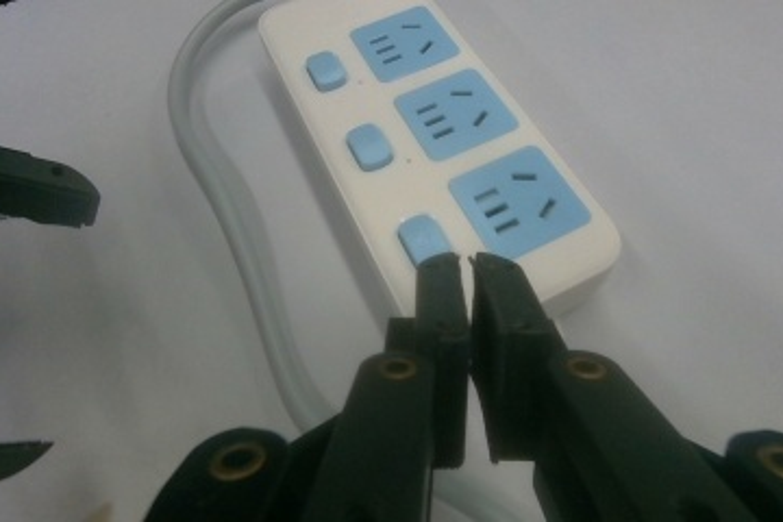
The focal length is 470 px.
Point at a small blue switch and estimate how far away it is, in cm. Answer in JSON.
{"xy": [423, 235], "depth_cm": 14.5}
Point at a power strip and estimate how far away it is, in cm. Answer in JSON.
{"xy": [453, 179], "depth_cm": 15.4}
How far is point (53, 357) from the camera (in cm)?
16.4
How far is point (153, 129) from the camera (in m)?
0.21
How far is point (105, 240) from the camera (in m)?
0.18
